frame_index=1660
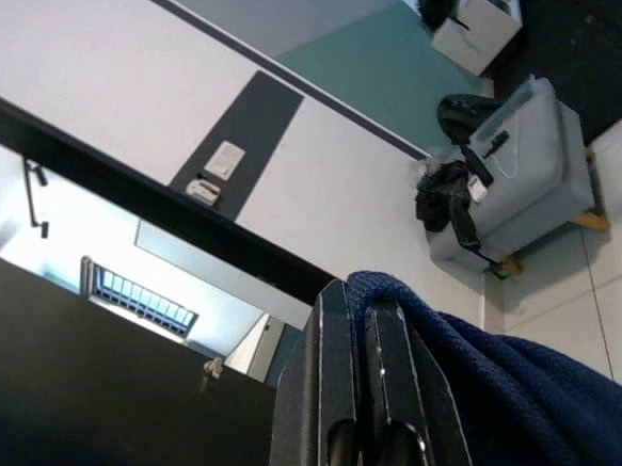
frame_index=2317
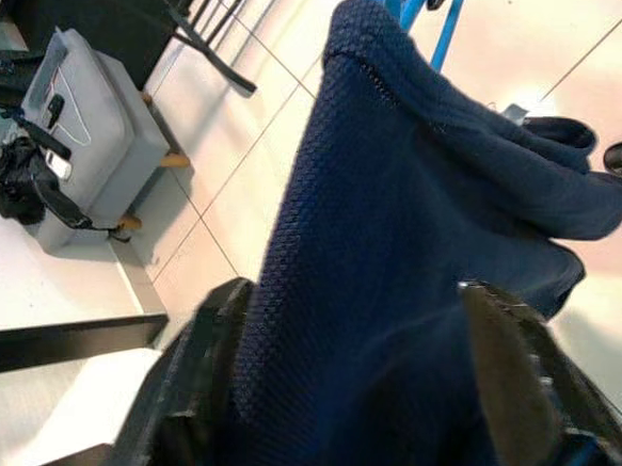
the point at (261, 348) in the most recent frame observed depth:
7.6 centimeters.
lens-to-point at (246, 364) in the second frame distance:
7.6 centimeters.
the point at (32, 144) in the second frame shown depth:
120.6 centimeters.
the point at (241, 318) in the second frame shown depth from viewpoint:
8.2 centimeters.
